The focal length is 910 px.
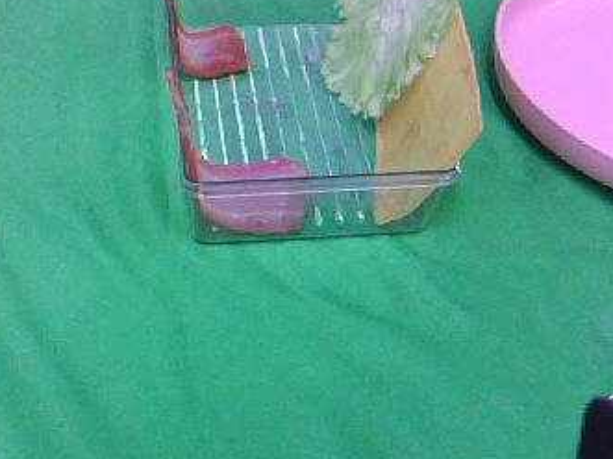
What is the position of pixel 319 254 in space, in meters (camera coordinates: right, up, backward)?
(0.006, -0.013, -0.460)

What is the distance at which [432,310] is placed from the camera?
1.465 feet

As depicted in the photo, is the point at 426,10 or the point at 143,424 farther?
the point at 426,10

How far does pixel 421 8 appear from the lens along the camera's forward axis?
1.614ft

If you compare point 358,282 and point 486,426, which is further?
point 358,282

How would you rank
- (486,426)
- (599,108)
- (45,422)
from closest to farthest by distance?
(45,422), (486,426), (599,108)

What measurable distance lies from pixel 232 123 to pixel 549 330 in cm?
20.0

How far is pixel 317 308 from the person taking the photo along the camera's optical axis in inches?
17.28

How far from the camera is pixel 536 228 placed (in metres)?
0.488

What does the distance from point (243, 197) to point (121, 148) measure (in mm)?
97

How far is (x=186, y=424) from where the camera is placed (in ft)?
1.285

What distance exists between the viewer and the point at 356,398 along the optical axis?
0.410 meters

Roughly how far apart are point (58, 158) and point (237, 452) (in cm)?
19.3

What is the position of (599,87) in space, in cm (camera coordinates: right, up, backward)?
(16.9, 8.3, -55.7)

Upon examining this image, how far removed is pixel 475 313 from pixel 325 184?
0.096 meters

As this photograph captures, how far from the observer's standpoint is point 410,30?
0.494m

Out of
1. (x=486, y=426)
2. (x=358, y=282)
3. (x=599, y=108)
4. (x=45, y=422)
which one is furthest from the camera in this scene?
(x=599, y=108)

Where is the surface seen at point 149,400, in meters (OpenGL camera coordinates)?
(-0.069, -0.075, -0.396)

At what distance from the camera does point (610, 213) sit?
0.501 m

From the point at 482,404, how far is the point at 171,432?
13.9cm

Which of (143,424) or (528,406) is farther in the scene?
(528,406)

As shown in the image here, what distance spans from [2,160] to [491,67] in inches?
11.60

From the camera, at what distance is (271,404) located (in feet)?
1.321
